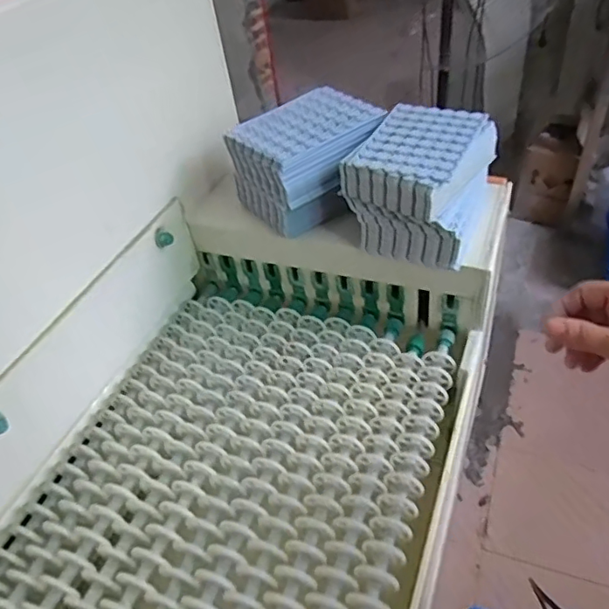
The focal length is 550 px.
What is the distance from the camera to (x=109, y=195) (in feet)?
2.455

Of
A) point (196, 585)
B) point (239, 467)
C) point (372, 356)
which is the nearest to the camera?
point (196, 585)

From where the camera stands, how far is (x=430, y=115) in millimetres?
663

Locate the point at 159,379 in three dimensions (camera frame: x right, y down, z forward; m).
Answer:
(-0.181, 0.094, 0.704)

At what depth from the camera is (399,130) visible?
646 millimetres

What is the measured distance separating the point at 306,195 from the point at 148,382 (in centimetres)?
30.4

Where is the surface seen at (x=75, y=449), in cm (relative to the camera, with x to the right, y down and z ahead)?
(-25.9, 16.4, 64.5)

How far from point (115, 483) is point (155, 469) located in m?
0.043

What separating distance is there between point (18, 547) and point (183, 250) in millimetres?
394

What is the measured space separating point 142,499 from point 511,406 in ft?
4.454

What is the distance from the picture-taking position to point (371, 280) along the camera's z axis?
70.3 cm

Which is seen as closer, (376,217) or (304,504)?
(304,504)

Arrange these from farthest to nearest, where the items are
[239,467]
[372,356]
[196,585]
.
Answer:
[372,356]
[239,467]
[196,585]

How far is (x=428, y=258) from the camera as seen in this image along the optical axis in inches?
24.83

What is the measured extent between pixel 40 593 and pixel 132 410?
20.8 centimetres

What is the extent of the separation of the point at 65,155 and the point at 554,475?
1432 mm

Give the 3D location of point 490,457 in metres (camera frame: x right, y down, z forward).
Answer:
(0.532, 0.436, 1.545)

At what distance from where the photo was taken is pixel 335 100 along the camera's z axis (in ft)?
2.362

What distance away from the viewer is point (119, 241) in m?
0.764

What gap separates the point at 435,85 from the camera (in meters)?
1.920

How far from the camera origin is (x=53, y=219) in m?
0.711

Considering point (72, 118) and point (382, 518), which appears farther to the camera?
point (72, 118)

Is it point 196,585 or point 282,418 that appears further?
point 282,418
